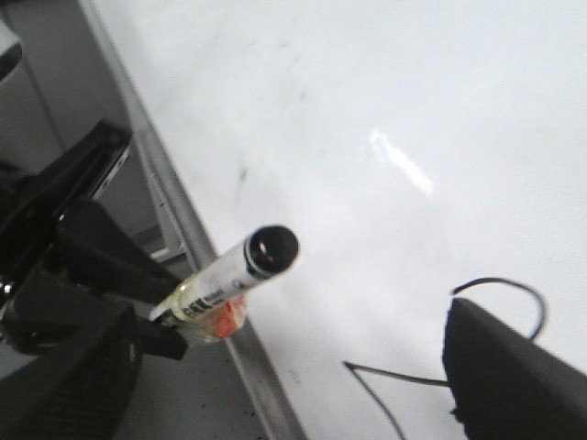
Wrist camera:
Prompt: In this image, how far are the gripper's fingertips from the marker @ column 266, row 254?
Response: 2.4 centimeters.

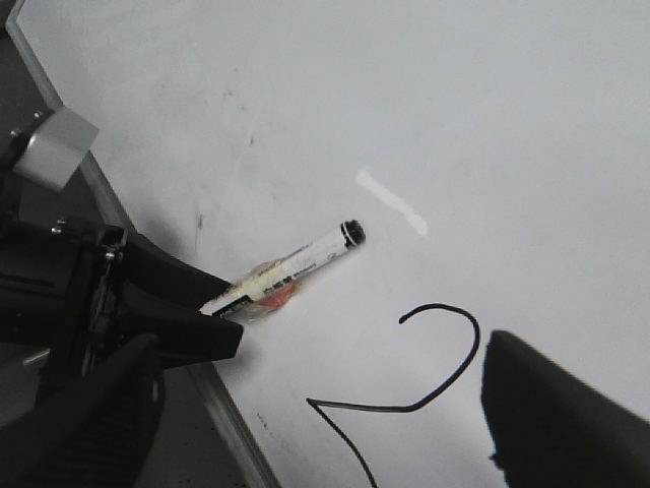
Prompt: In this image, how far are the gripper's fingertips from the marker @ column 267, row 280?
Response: 19.6 centimeters.

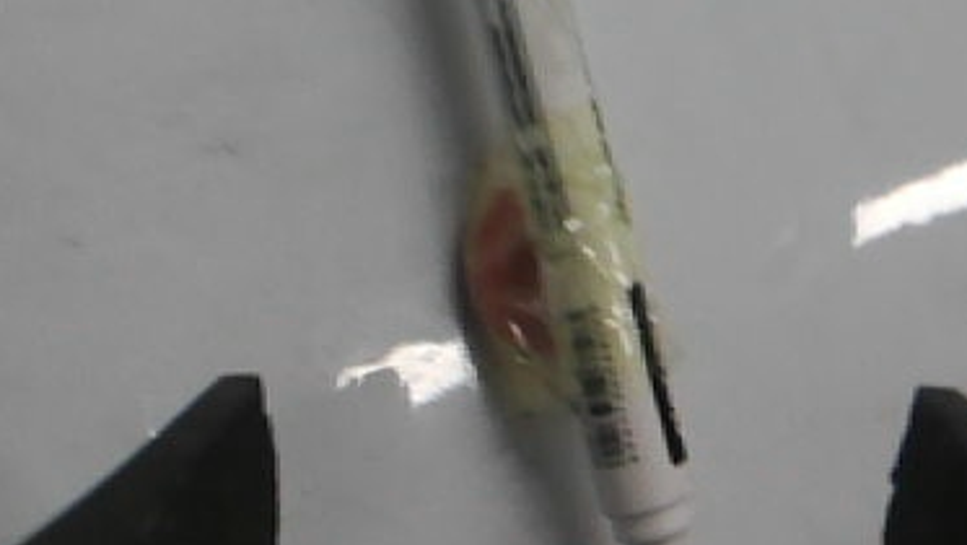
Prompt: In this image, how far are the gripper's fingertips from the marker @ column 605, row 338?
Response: 7.5 centimeters.

